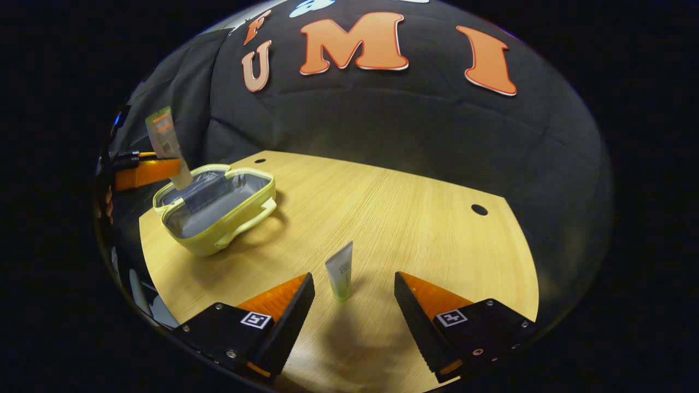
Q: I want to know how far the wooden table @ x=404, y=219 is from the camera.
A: 14.9 in
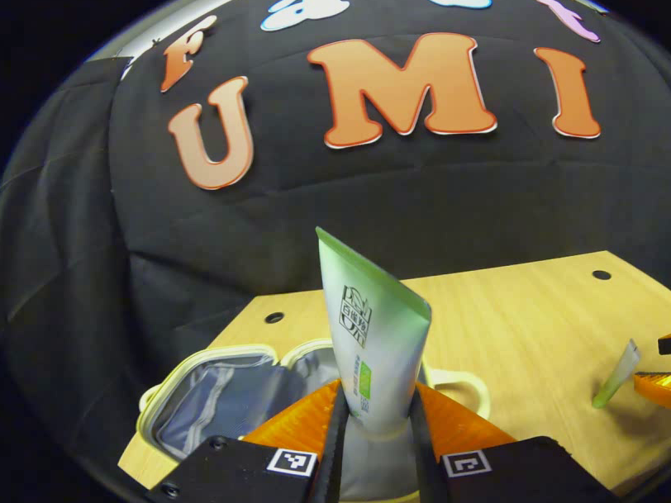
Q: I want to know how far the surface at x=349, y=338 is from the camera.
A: 3.6 in
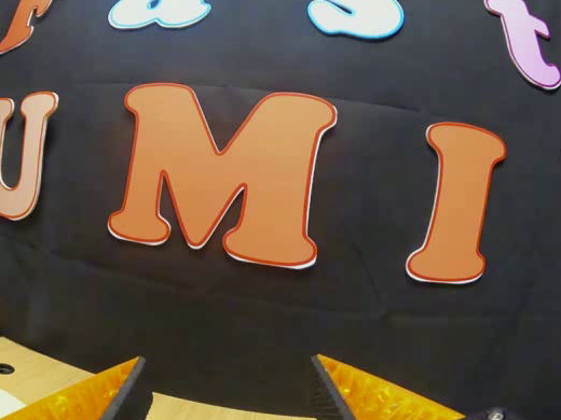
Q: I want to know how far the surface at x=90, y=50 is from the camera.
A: 22.8 in
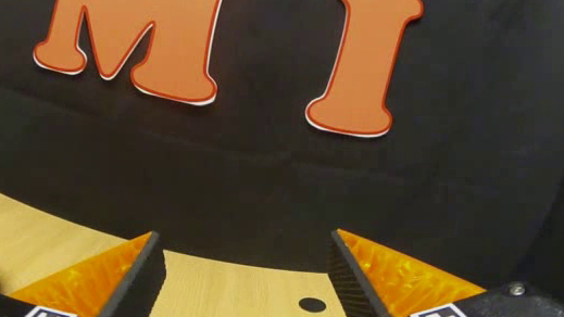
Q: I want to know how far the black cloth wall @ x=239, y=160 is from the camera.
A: 24.3 in
